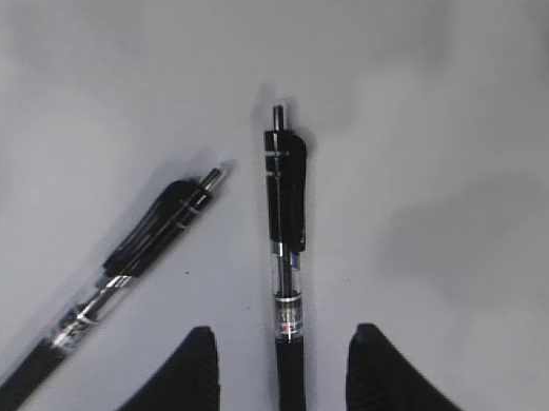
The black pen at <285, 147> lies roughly 3.7 in from the fingertips.
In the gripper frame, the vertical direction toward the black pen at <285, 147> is up.
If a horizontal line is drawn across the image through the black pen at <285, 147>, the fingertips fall below it.
